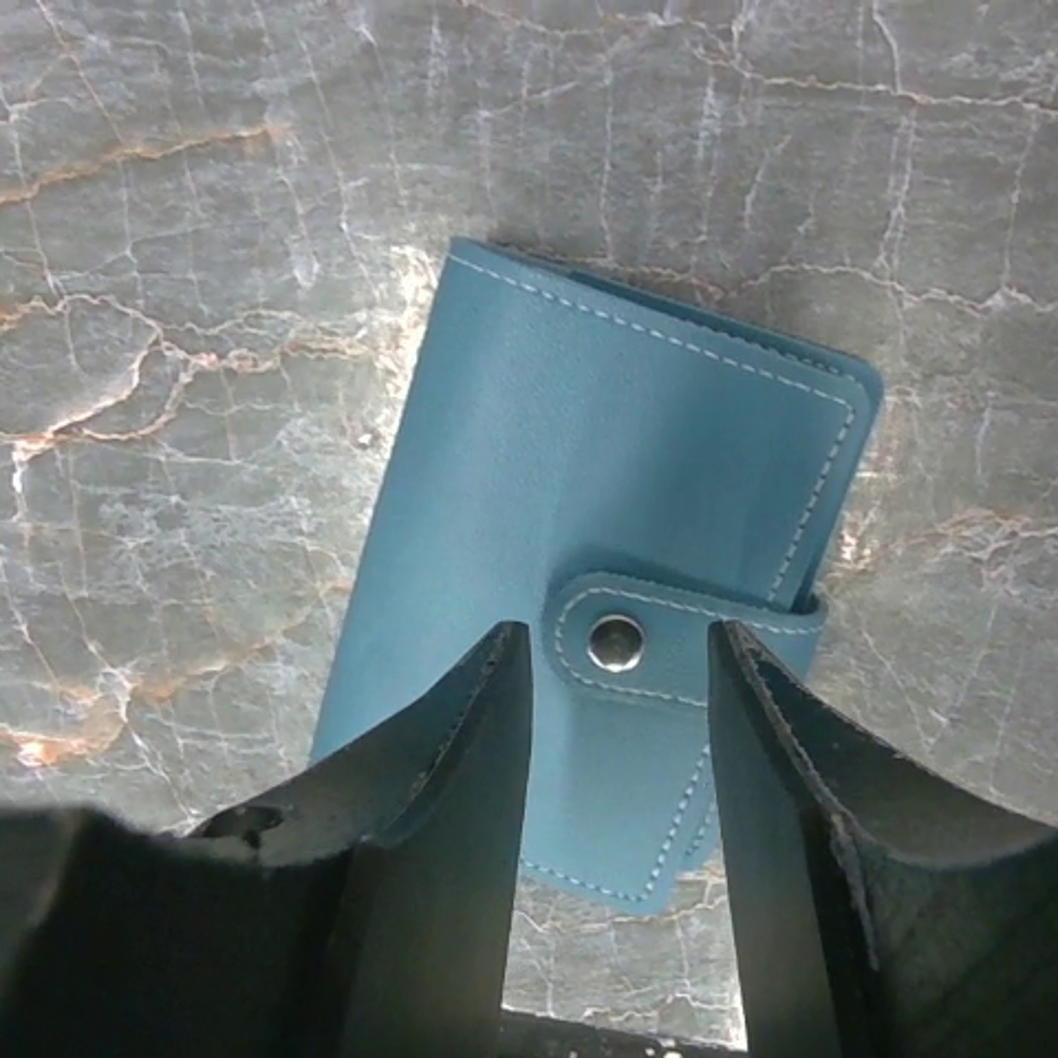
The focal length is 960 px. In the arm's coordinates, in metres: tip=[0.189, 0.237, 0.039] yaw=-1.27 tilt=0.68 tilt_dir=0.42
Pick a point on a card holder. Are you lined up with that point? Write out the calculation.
Card holder: pixel (624, 474)
Where the gripper would land if lowered straight down: (627, 621)
Offset right in the image ~ -0.001 m
Offset up in the image ~ 0.024 m
Image right, in the arm's axes = (cos(yaw), sin(yaw)) = (cos(-1.27), sin(-1.27)) = (0.296, -0.955)
Image up, in the arm's axes = (-sin(yaw), cos(yaw)) = (0.955, 0.296)
Move = offset right * image right + offset up * image up = -0.001 * (0.296, -0.955) + 0.024 * (0.955, 0.296) = (0.023, 0.008) m
New position = tip + move = (0.189, 0.237) + (0.023, 0.008) = (0.212, 0.245) m
Distance to move = sqrt(0.023**2 + 0.008**2) = 0.024 m
Lined up (within 0.02 m)? 0.024 >= 0.02, so no
